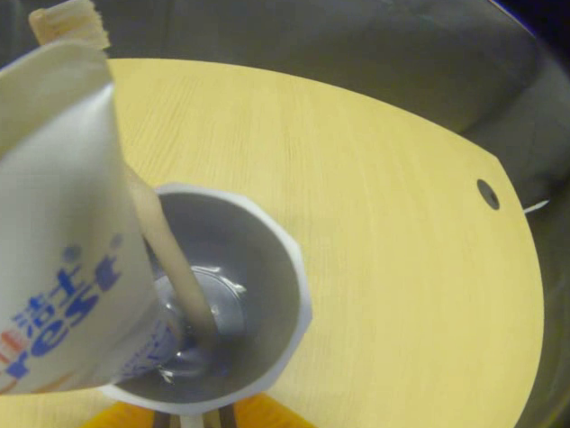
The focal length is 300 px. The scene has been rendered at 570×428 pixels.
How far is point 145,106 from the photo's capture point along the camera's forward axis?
0.893ft

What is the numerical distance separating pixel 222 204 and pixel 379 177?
235 millimetres

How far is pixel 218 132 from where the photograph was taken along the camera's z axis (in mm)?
272

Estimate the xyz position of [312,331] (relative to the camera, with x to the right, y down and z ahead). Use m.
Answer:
(0.024, 0.089, 0.186)

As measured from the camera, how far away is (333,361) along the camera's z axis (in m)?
0.178

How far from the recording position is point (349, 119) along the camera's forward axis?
35.0cm

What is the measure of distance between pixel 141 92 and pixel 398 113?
366 mm

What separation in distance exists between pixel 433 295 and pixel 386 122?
26.3 cm

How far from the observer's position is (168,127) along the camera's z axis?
0.854 ft

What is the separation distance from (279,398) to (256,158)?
0.222 meters

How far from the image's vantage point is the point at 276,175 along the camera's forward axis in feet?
0.844

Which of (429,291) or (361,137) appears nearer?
(429,291)

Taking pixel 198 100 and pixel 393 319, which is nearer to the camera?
pixel 393 319

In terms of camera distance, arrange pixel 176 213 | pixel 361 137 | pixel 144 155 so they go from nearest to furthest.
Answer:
pixel 176 213 → pixel 144 155 → pixel 361 137

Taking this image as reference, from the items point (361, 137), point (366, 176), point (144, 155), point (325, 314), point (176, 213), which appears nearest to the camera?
point (176, 213)

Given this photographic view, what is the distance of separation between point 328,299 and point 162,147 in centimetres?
20.4

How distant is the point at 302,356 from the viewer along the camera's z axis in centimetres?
17.5

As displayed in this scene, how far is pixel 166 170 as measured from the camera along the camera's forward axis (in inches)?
8.95

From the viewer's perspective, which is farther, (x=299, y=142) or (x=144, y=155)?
(x=299, y=142)

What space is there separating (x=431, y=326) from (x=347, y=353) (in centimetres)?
9.5

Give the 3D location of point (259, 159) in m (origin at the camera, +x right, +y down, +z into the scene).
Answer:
(-0.021, -0.057, 0.264)

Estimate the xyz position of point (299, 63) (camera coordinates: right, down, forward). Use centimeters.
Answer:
(4.3, -26.1, 39.6)

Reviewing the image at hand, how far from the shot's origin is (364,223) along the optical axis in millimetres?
254
